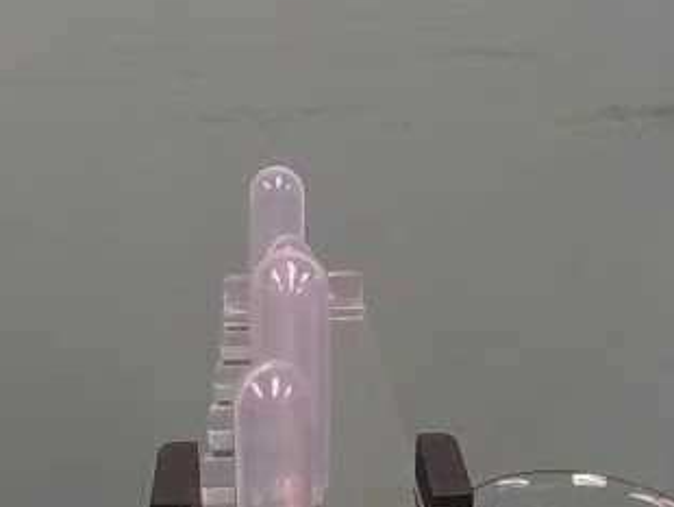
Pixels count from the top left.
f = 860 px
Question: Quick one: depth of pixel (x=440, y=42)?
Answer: 67.5 centimeters

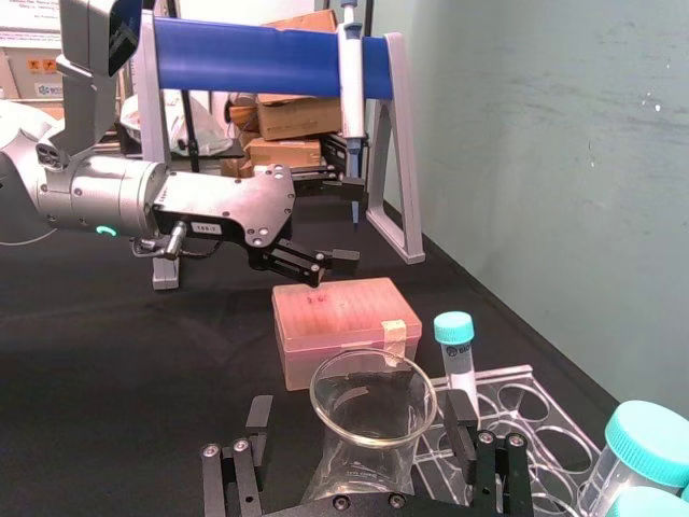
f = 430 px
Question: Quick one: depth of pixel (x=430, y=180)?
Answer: 133.7 centimeters

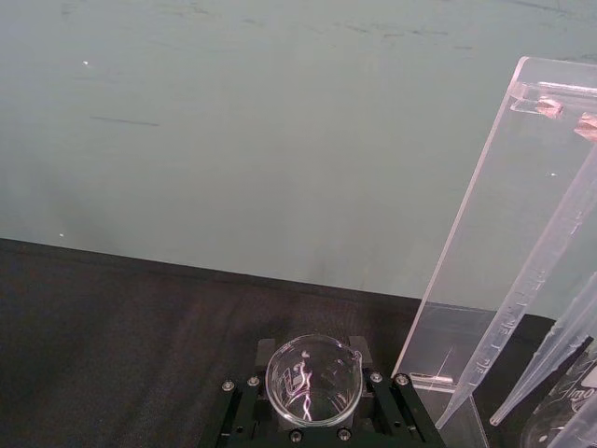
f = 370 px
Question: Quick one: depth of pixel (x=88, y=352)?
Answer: 22.6 centimeters

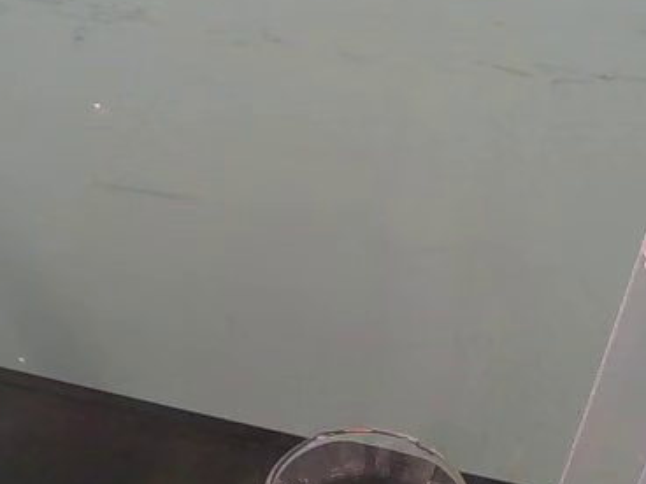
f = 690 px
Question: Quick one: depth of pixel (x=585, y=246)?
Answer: 67.4 centimeters

